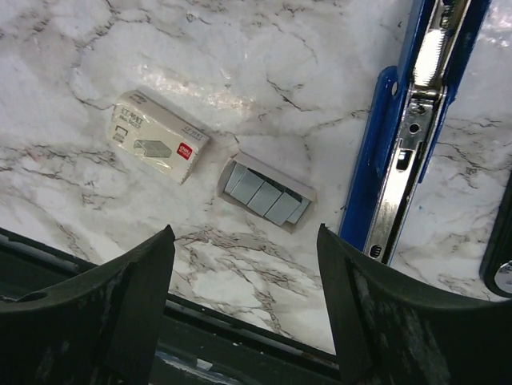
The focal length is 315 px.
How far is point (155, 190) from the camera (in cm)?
22.2
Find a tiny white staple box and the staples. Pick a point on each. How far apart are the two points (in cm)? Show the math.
Tiny white staple box: pixel (157, 144), depth ≈ 18.5 cm
Staples: pixel (263, 195), depth ≈ 19.0 cm
Offset in the image plane ≈ 6.9 cm
Depth offset = 19.0 - 18.5 = 0.5 cm
Straight-line distance = √(offset in the image plane² + depth offset²) = √(6.9² + 0.5²) = 6.9 cm
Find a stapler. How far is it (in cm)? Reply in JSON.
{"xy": [400, 152], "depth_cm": 14.4}
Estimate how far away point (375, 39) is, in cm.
14.9
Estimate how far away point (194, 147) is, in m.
0.180
